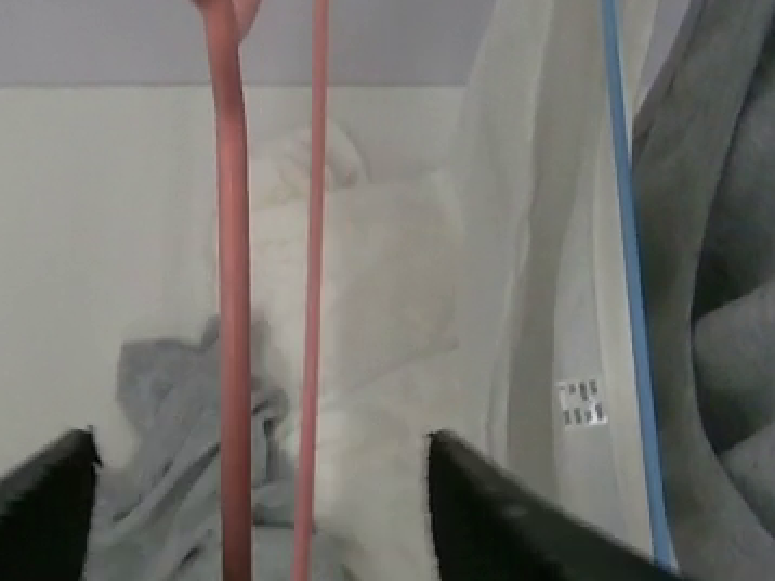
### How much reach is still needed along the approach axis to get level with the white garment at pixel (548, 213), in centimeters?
The white garment at pixel (548, 213): 13.2 cm.

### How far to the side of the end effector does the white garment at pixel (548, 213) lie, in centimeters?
Approximately 9.5 cm to the right.

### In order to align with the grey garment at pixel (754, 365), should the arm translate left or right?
Going by the photo, right.

